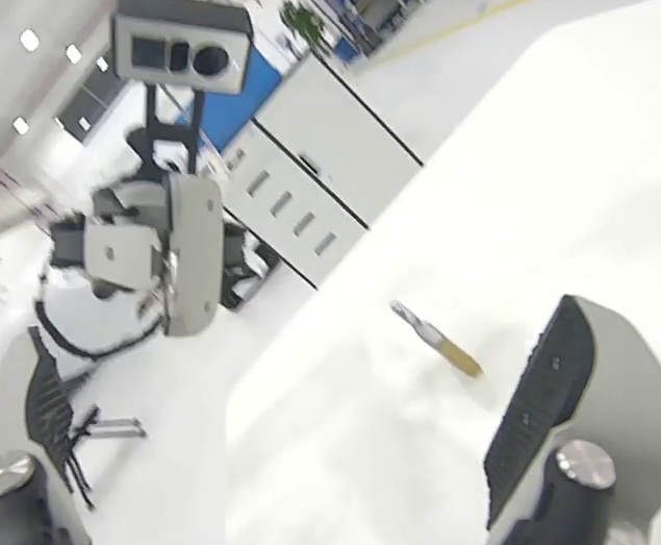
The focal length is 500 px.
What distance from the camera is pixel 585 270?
1.010 feet

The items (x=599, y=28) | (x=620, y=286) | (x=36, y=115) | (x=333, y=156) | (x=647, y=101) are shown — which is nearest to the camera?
(x=620, y=286)

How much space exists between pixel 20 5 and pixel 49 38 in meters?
0.69

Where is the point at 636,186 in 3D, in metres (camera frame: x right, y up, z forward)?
(0.182, 0.051, 0.323)

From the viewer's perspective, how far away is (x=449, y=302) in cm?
39.6

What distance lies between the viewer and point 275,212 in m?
2.17

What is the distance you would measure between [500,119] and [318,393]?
33.2 centimetres

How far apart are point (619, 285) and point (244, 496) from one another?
0.35 m

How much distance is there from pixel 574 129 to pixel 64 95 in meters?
6.80

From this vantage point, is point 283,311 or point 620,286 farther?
point 283,311

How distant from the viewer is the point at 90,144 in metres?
6.03

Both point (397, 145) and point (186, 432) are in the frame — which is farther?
point (186, 432)

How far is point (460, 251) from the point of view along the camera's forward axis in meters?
0.43

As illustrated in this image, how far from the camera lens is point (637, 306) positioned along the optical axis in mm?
264

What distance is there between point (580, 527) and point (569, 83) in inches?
18.98

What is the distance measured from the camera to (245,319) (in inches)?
136.56

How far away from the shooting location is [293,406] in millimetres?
489

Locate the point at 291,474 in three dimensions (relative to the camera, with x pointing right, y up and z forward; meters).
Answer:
(-0.031, -0.171, 0.410)

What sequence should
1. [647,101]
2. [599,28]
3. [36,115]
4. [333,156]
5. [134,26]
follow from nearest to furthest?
[134,26]
[647,101]
[599,28]
[333,156]
[36,115]

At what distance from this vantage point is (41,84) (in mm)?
5739

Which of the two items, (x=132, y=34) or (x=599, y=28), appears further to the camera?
(x=599, y=28)

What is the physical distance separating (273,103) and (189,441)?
184.4 centimetres

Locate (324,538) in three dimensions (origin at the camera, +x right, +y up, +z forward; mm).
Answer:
(-3, -178, 324)
